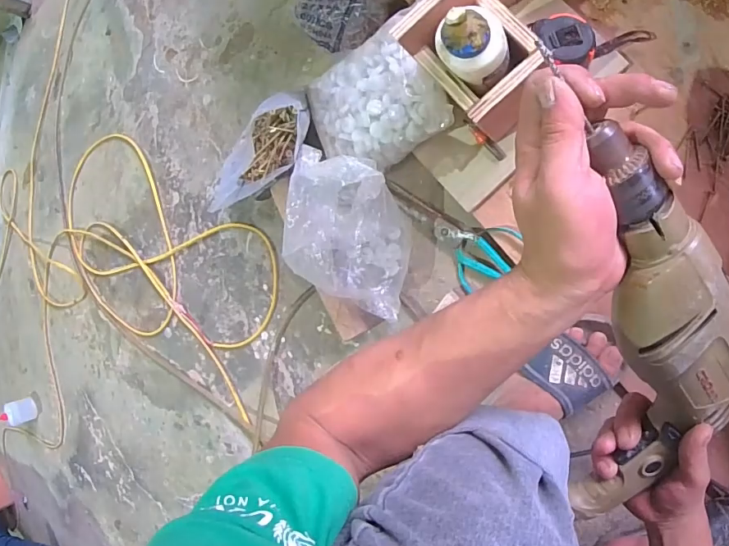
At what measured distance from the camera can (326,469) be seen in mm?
276

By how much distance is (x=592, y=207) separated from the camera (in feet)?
0.75

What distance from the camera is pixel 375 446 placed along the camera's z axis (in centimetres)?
33.5

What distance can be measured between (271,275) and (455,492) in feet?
1.81

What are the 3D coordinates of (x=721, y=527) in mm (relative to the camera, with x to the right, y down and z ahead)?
(421, 346, 466)

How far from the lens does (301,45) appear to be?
68.7 centimetres

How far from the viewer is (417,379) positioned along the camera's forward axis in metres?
0.31

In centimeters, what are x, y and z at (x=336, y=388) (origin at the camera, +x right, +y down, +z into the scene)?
(-2.1, 7.7, 33.7)

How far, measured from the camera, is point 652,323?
0.26 meters

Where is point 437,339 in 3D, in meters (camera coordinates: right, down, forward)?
(0.044, 0.041, 0.307)

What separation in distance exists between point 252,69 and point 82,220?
19.06 inches

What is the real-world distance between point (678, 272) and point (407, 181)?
42.2cm

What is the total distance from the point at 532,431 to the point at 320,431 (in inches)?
5.78

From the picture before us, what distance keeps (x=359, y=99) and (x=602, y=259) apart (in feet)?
1.27

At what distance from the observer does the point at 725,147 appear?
0.46 m

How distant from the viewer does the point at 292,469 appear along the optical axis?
26.7 centimetres

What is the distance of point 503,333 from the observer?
279 millimetres
